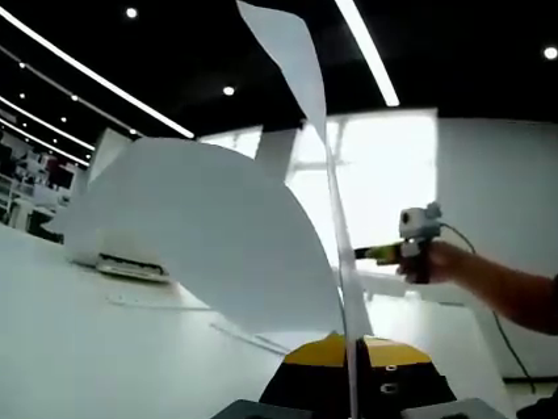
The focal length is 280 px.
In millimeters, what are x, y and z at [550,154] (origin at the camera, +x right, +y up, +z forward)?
(2331, 513, 1511)

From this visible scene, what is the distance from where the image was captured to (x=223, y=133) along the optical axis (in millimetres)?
4478

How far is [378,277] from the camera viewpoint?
2363 mm

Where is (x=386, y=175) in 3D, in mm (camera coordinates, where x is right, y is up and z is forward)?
(1033, 336, 2521)

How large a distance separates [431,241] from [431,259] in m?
0.04

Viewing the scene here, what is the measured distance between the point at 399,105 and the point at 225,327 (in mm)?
2925

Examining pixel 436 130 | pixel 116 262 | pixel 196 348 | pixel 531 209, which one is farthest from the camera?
pixel 436 130

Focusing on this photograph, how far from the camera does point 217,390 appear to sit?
0.748 feet

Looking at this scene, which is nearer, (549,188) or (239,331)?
(239,331)

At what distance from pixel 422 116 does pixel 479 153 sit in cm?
73.7

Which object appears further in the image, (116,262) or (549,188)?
(549,188)

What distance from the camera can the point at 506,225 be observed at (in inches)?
66.14

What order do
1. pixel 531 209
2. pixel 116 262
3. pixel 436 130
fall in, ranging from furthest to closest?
pixel 436 130 → pixel 531 209 → pixel 116 262

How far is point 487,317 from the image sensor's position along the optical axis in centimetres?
158.9

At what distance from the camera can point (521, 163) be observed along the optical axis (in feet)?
5.54

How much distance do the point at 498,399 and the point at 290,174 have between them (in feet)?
10.62

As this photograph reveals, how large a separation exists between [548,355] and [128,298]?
257.8 centimetres

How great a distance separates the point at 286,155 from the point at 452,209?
2.11 meters

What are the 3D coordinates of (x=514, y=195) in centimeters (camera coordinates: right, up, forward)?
(192.2, 12.6, 168.6)

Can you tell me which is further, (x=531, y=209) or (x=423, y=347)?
(x=531, y=209)

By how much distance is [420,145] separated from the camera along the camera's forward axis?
7.784ft

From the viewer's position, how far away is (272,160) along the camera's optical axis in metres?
3.60

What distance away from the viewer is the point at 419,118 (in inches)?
96.65
